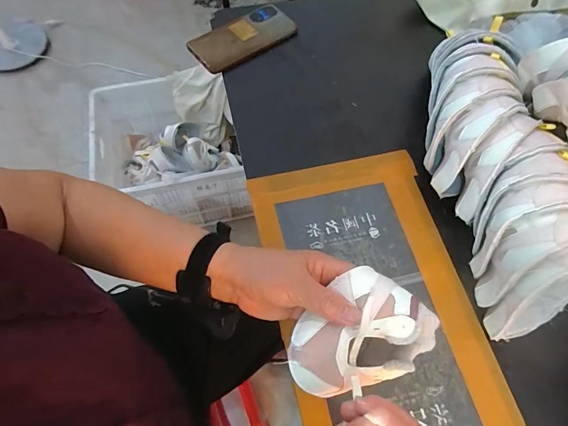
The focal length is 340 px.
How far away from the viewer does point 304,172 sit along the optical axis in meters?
0.439

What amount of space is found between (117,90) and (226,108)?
1.129 feet

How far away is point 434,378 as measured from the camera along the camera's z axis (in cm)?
33.3

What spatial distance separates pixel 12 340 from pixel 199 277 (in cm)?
15.0

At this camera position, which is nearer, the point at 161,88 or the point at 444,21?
the point at 444,21

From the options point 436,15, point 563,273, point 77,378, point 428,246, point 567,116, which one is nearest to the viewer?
point 77,378

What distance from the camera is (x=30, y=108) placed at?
4.636 feet

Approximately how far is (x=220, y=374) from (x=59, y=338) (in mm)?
360

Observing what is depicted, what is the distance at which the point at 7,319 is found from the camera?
209 mm

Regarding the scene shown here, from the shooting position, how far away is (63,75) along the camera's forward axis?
146.5 centimetres

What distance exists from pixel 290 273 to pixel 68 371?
174 mm

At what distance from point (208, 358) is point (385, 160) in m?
0.403

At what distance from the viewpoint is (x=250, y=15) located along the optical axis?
1.801ft

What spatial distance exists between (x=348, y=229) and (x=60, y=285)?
0.946ft

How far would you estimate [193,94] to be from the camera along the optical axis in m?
1.087

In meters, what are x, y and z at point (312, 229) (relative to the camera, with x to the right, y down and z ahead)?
(0.034, 0.020, 0.400)

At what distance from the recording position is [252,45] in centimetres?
53.0

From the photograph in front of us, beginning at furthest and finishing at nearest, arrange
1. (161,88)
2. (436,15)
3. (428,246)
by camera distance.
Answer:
(161,88) > (436,15) > (428,246)

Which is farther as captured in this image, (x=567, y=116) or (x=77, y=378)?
(x=567, y=116)

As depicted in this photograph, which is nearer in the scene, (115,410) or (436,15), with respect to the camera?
(115,410)

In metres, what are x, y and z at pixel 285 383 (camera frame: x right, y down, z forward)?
(0.004, 0.507, 1.001)

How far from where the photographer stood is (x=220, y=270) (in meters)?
0.314

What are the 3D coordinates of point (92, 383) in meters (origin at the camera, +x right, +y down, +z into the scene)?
(-0.133, 0.119, 0.236)
